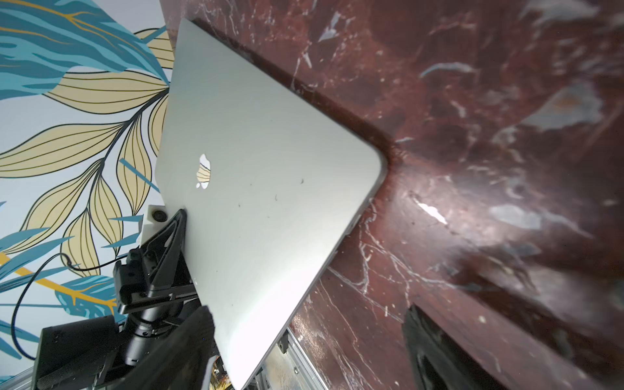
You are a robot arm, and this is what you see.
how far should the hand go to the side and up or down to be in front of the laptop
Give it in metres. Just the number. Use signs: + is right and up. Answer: -0.023, +0.030
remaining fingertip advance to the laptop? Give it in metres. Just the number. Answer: 0.072
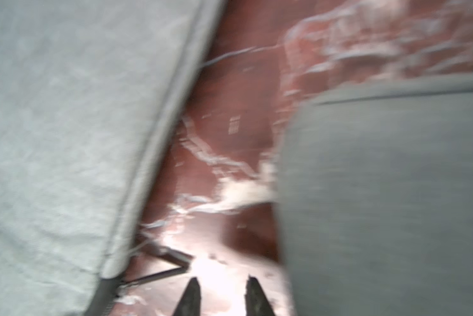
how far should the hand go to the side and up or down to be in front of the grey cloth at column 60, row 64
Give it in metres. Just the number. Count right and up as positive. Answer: -0.067, +0.083
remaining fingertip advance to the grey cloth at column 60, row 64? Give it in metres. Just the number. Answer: 0.033
